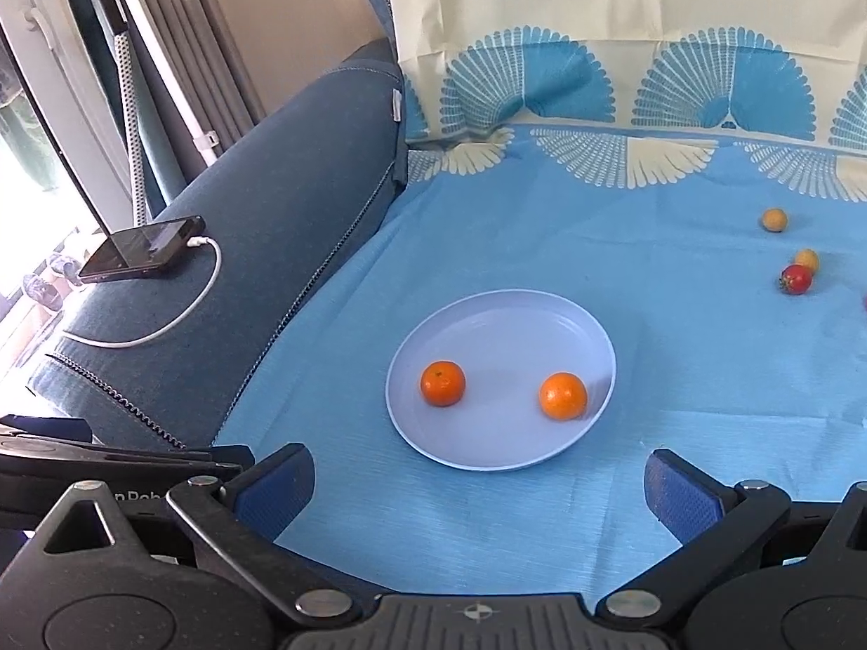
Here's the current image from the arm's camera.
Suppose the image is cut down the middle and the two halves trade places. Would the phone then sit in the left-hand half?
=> No
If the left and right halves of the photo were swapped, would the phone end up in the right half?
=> Yes
